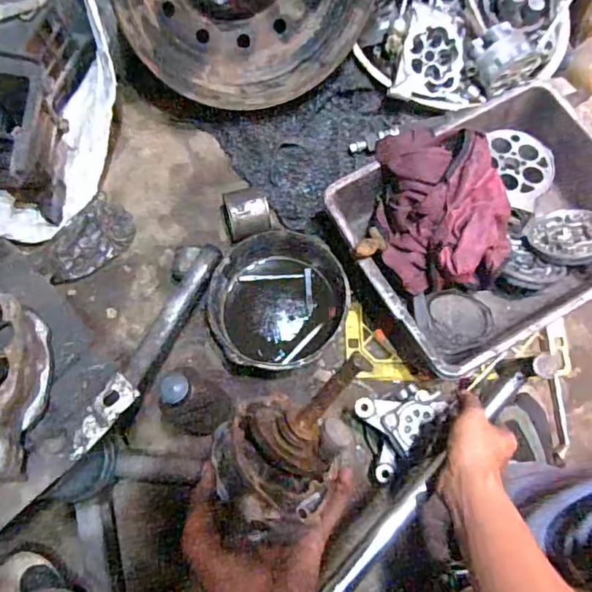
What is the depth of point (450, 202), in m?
0.65
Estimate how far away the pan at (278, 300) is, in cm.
77.2
